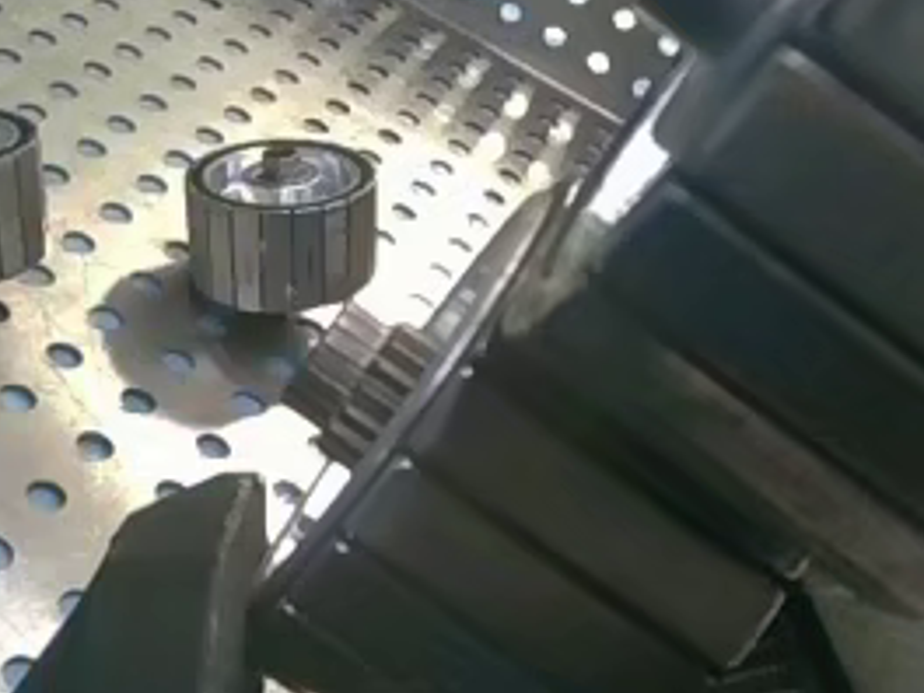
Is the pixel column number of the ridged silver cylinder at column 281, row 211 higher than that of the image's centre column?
no
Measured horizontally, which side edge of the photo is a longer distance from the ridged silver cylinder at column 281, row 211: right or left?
right
